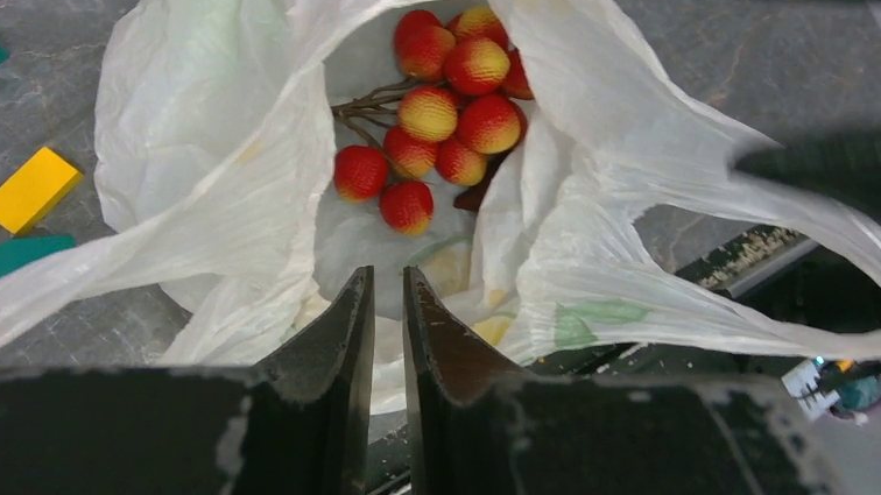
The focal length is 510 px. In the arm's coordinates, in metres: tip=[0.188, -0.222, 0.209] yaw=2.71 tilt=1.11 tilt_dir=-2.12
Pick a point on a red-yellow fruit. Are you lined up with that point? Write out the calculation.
Red-yellow fruit: at (478, 63)
Going straight down, the gripper lands at: (320, 307)
Offset right in the image ≈ 0.079 m
Offset up in the image ≈ 0.141 m
Image right, in the arm's axes = (cos(yaw), sin(yaw)) = (cos(2.71), sin(2.71)) = (-0.908, 0.418)
Image up, in the arm's axes = (-sin(yaw), cos(yaw)) = (-0.418, -0.908)
Move = offset right × image right + offset up × image up = 0.079 × (-0.908, 0.418) + 0.141 × (-0.418, -0.908) = (-0.131, -0.095) m
Target = tip + move = (0.188, -0.222) + (-0.131, -0.095) = (0.057, -0.317) m
Distance to move = √((-0.131)² + (-0.095)²) = 0.162 m
Lined up (within 0.02 m)? 0.162 ≥ 0.02, so no
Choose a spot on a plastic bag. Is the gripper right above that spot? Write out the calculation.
Plastic bag: at (251, 40)
Going straight down, the gripper lands at: (320, 307)
Offset right in the image ≈ -0.051 m
Offset up in the image ≈ 0.137 m
Image right, in the arm's axes = (cos(yaw), sin(yaw)) = (cos(2.71), sin(2.71)) = (-0.908, 0.418)
Image up, in the arm's axes = (-sin(yaw), cos(yaw)) = (-0.418, -0.908)
Move = offset right × image right + offset up × image up = -0.051 × (-0.908, 0.418) + 0.137 × (-0.418, -0.908) = (-0.011, -0.146) m
Target = tip + move = (0.188, -0.222) + (-0.011, -0.146) = (0.177, -0.368) m
Distance to move = √((-0.011)² + (-0.146)²) = 0.146 m
Lined up (within 0.02 m)? 0.146 ≥ 0.02, so no
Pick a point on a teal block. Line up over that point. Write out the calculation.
Teal block: at (7, 256)
Going straight down, the gripper lands at: (320, 307)
Offset right in the image ≈ -0.179 m
Offset up in the image ≈ 0.025 m
Image right, in the arm's axes = (cos(yaw), sin(yaw)) = (cos(2.71), sin(2.71)) = (-0.908, 0.418)
Image up, in the arm's axes = (-sin(yaw), cos(yaw)) = (-0.418, -0.908)
Move = offset right × image right + offset up × image up = -0.179 × (-0.908, 0.418) + 0.025 × (-0.418, -0.908) = (0.152, -0.098) m
Target = tip + move = (0.188, -0.222) + (0.152, -0.098) = (0.340, -0.320) m
Distance to move = √(0.152² + (-0.098)²) = 0.181 m
Lined up to begin with (within 0.02 m)? 0.181 ≥ 0.02, so no
